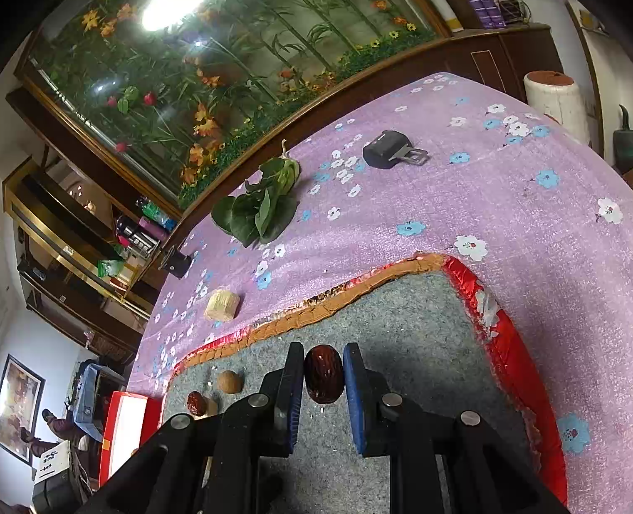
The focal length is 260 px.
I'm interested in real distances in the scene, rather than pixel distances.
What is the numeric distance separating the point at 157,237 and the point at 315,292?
1.678m

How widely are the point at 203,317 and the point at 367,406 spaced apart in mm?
348

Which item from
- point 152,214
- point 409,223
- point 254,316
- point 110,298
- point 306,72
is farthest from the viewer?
point 110,298

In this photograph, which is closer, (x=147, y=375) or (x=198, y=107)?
(x=147, y=375)

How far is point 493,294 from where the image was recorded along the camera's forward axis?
0.128 metres

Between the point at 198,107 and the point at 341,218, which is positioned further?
the point at 198,107

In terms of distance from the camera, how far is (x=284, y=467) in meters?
0.137

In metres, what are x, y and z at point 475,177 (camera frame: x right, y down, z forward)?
(0.144, -0.077, 0.195)

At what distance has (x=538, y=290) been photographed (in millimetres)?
109

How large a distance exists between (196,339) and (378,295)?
28.7 cm

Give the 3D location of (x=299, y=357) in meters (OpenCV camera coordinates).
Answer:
(-0.008, 0.043, 0.104)

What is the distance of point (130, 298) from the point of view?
6.133ft

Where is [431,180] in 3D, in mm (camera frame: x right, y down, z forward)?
(114, -80, 232)

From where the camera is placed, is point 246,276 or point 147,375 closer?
point 246,276

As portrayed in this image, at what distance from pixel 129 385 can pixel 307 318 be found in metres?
0.564

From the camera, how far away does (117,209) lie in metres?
1.682

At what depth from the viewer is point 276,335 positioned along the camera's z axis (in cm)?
21.9

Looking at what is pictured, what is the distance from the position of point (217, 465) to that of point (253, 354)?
189 mm

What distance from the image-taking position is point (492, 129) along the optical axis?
21.2 cm

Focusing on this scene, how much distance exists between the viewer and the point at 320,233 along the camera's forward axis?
0.286 metres

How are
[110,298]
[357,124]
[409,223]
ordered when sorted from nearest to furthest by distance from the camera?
[409,223], [357,124], [110,298]

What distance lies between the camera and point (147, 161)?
1.271 m

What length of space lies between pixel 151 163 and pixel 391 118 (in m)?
1.512
